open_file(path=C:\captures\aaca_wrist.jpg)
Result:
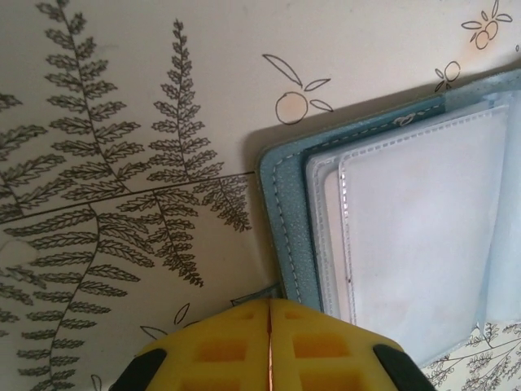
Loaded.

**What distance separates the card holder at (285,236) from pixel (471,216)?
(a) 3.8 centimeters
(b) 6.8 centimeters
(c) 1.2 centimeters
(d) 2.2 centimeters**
b

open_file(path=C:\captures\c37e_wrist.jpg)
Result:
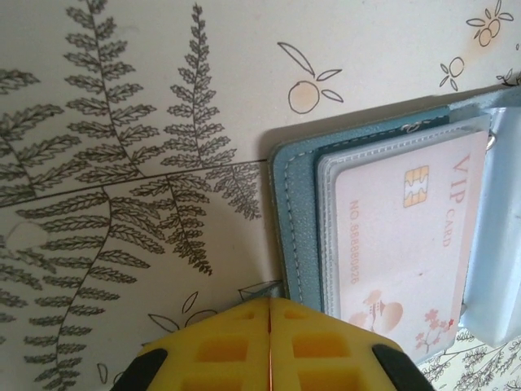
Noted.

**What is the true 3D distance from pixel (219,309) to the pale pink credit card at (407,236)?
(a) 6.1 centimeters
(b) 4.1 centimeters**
a

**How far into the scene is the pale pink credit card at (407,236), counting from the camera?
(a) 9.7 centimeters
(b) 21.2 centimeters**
a

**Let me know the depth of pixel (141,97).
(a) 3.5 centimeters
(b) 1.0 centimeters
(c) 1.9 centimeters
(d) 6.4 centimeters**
d

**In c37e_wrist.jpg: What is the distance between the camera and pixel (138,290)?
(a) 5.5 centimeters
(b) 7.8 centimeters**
b

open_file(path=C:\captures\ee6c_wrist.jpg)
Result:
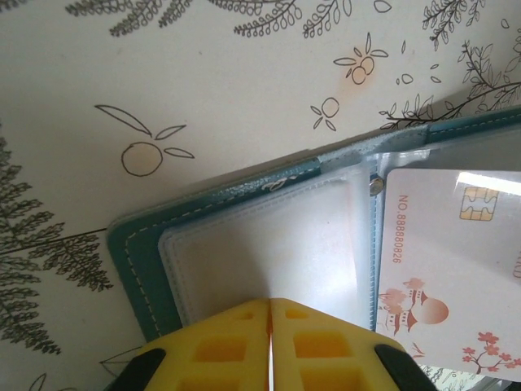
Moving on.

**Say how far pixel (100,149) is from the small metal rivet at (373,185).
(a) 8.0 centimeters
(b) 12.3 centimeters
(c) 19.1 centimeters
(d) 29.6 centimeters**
a

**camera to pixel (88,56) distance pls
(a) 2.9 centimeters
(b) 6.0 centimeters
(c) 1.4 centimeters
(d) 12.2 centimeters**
b

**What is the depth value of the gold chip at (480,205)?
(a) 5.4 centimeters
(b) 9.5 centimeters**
b

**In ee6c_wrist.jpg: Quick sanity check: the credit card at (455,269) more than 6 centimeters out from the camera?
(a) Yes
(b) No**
a

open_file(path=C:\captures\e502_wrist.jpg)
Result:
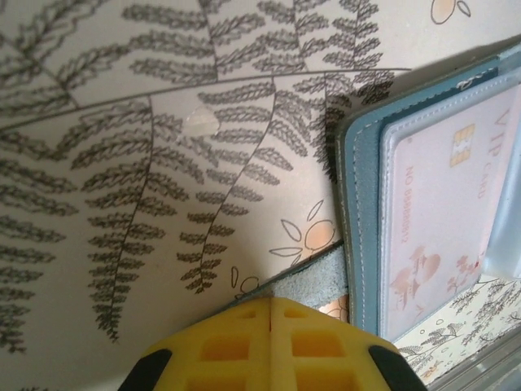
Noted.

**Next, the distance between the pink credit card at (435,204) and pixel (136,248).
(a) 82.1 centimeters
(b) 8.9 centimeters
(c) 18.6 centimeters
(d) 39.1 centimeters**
b

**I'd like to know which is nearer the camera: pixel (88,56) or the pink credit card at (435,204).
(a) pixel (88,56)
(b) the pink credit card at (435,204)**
a

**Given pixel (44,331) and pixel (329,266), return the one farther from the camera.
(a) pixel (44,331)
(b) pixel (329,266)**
b

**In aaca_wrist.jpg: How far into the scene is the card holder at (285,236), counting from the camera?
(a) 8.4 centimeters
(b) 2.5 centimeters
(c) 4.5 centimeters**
a

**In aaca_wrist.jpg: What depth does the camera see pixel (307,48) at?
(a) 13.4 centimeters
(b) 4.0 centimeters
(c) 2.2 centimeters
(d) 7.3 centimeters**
d

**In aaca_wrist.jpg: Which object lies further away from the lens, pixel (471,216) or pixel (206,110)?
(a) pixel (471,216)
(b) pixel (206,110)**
a

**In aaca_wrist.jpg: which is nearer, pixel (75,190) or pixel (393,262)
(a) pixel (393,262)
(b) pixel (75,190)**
b

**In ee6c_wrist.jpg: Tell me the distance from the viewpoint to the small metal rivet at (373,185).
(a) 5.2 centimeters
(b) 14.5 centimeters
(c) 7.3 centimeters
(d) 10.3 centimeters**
d

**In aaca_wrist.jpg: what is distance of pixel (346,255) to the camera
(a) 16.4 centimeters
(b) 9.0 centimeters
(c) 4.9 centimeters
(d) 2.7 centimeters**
b

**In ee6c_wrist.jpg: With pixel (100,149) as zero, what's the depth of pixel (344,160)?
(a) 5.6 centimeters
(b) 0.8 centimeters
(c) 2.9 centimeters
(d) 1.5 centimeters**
c

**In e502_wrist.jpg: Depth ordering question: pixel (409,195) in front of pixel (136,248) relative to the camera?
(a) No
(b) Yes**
a

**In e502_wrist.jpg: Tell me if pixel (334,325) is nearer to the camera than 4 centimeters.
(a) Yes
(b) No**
b

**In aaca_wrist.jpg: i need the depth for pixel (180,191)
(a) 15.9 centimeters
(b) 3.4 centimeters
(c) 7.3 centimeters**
c

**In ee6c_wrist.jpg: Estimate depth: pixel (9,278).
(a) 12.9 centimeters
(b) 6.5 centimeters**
b

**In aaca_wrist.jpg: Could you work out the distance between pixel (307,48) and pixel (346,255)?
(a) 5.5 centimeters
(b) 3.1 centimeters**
a

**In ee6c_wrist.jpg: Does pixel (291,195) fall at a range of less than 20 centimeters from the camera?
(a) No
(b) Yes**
b

